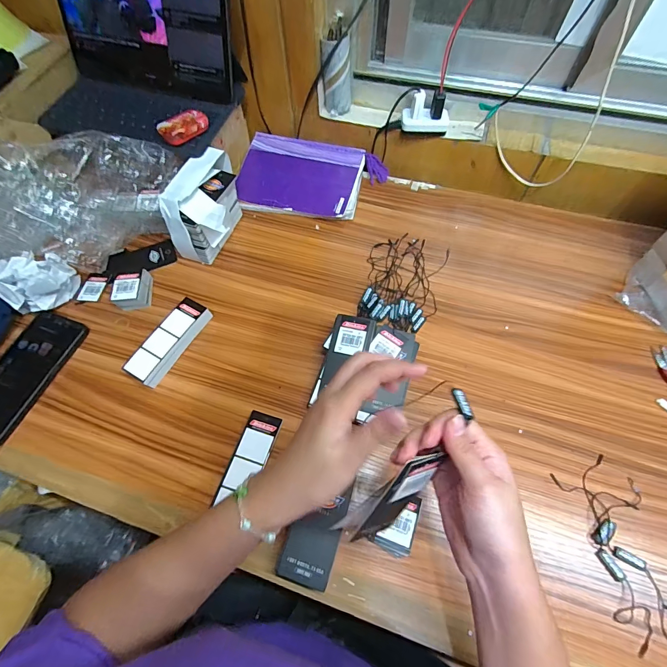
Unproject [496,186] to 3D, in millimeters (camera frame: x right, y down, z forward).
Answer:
(272, -245, 598)

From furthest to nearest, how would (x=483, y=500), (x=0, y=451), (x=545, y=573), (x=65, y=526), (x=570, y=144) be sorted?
(x=570, y=144) → (x=65, y=526) → (x=0, y=451) → (x=545, y=573) → (x=483, y=500)

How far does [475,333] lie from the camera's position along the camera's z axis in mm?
483

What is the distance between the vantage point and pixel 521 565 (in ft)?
0.75

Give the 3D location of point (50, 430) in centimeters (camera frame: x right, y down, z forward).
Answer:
(-35.0, 12.0, 44.3)

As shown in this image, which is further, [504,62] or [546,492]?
[504,62]

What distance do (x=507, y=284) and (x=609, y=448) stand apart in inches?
9.40

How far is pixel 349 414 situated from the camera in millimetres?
252

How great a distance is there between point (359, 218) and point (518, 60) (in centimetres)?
33.0

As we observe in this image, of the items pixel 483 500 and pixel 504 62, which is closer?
pixel 483 500

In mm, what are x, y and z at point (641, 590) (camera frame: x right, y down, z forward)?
(298, 248, 347)

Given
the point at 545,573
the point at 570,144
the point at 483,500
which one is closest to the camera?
the point at 483,500

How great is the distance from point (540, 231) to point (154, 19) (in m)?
0.64

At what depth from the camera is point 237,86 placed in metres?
0.55

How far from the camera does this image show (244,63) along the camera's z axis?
0.54 metres

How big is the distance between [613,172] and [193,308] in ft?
2.15

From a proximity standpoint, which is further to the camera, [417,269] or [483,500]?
[417,269]

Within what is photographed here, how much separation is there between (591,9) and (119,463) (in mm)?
818

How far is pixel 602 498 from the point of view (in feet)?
1.27

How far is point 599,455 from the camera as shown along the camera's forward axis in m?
0.41

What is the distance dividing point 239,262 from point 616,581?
0.59 meters

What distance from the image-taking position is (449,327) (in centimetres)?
48.8

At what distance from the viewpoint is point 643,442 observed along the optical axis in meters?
0.41
